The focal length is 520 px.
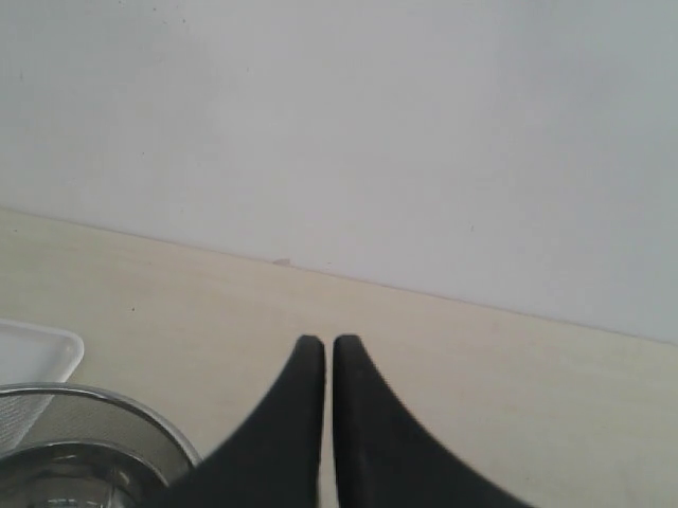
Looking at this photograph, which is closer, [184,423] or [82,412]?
[82,412]

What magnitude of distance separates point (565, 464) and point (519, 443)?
38mm

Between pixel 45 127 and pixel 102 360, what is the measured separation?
11.33 inches

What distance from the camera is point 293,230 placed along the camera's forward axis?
624mm

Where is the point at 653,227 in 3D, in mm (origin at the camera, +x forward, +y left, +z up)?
(557, -333, 6)

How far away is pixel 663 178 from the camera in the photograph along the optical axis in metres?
0.528

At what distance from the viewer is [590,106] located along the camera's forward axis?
0.501 metres

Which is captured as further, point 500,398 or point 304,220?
point 304,220

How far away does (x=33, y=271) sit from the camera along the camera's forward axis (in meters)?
0.580

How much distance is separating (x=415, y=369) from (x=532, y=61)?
316 mm

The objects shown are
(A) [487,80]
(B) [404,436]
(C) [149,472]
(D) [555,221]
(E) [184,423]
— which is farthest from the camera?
(D) [555,221]

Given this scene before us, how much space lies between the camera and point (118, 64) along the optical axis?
1.802 feet

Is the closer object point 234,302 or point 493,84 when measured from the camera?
point 493,84

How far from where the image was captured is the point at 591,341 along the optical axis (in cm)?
61.2

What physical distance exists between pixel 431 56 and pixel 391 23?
0.049m

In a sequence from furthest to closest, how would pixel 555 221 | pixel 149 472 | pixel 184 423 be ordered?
1. pixel 555 221
2. pixel 184 423
3. pixel 149 472

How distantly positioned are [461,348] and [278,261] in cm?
24.2

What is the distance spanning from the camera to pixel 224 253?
2.157 feet

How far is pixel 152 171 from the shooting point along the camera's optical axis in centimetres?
60.9

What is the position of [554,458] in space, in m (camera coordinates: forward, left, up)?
(0.451, -0.185, -0.194)

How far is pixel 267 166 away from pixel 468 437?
0.342m

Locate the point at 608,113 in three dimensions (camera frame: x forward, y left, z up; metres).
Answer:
(0.503, -0.258, 0.113)

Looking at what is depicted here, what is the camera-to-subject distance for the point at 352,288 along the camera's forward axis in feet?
2.109
